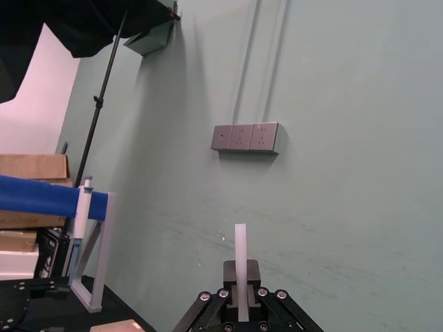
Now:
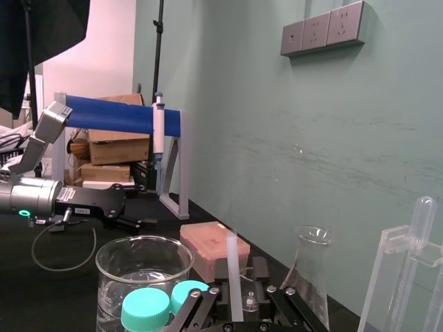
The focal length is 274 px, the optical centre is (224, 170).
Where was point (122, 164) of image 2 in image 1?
[28, 229]
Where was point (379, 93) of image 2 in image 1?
[289, 197]
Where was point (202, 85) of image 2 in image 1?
[134, 159]
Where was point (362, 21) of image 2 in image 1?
[276, 138]
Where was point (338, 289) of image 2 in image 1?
out of view
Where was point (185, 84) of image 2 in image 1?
[116, 154]
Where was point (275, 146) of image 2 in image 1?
[199, 230]
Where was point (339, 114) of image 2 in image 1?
[257, 209]
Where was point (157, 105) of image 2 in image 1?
[85, 188]
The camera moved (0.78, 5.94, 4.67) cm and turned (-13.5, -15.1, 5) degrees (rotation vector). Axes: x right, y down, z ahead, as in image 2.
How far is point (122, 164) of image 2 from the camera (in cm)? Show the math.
Match in image 1: (28, 229)
Lens distortion: small
Without the rotation = (28, 229) rotated by (13.5, 15.1, -5) degrees = (127, 171)
Parallax in y = 171 - 164 = 7 px, too small to triangulate
Estimated depth ≈ 185.3 cm
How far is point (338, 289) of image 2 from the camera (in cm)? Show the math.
Match in image 1: out of view, so can't triangulate
Estimated depth ≈ 72.4 cm
